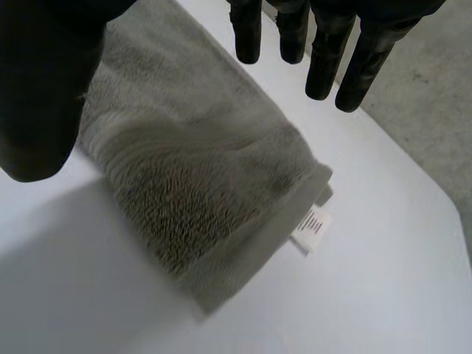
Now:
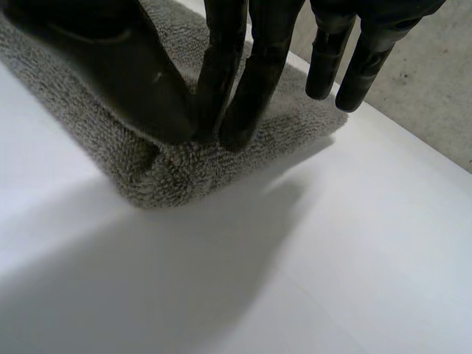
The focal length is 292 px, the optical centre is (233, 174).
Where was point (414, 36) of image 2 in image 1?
out of view
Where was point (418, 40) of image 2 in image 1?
out of view
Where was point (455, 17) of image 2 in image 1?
out of view
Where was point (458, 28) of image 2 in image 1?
out of view
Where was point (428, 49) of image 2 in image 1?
out of view
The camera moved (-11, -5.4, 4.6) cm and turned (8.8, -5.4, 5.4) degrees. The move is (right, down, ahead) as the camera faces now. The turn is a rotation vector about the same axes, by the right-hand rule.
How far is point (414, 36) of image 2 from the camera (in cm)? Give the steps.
Match in image 1: out of view, so can't triangulate
Depth by eye ≈ 52.1 cm
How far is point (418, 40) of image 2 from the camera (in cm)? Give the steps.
Match in image 1: out of view, so can't triangulate
Depth by eye ≈ 52.0 cm
